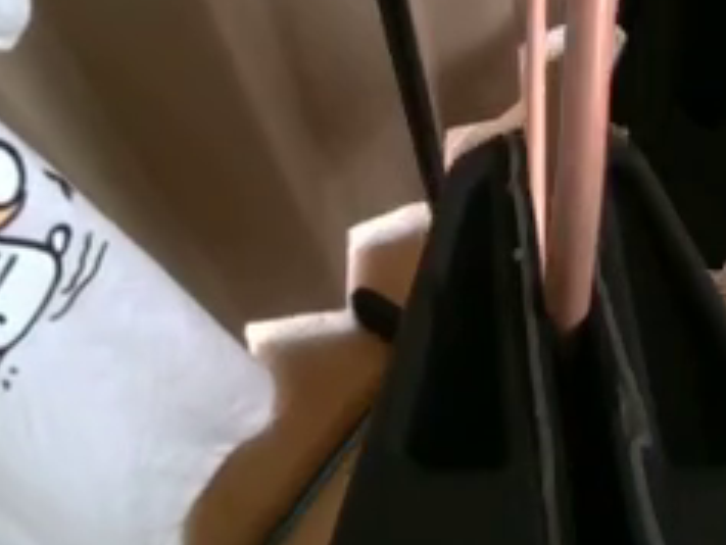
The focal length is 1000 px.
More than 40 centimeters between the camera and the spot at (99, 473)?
yes
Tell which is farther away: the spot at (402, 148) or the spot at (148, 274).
spot at (402, 148)
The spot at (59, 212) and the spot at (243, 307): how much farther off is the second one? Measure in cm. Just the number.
66.1
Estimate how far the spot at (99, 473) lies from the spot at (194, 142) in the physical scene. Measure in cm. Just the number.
37.0
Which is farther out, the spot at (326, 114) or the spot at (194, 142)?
spot at (326, 114)
